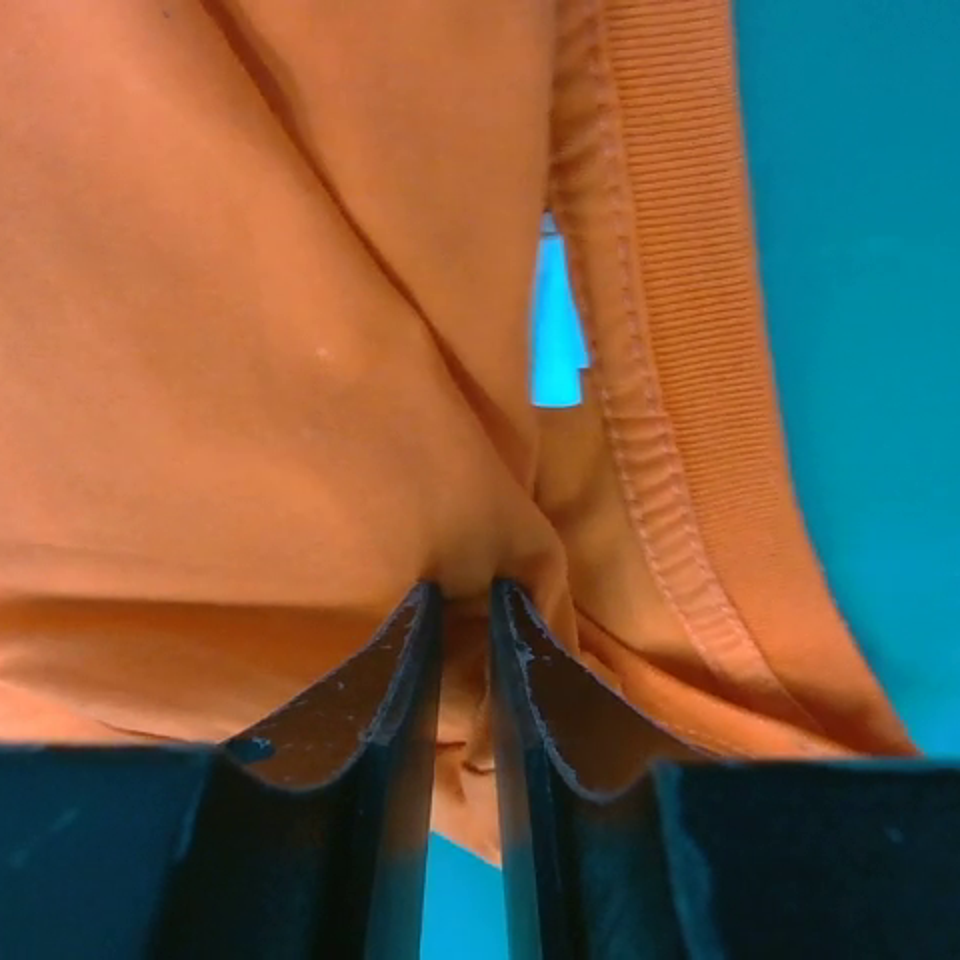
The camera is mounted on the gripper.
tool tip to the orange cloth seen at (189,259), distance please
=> 7.5 cm
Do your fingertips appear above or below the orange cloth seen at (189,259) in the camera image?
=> below
